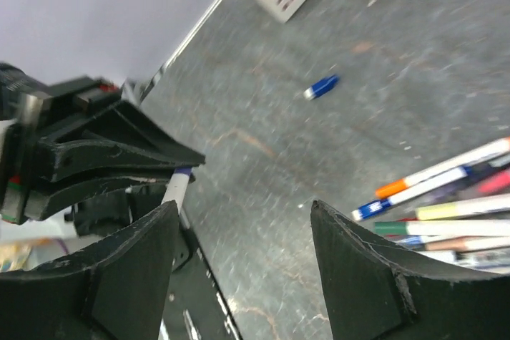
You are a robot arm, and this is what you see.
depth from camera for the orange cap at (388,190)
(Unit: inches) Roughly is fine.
12
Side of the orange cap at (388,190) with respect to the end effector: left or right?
right
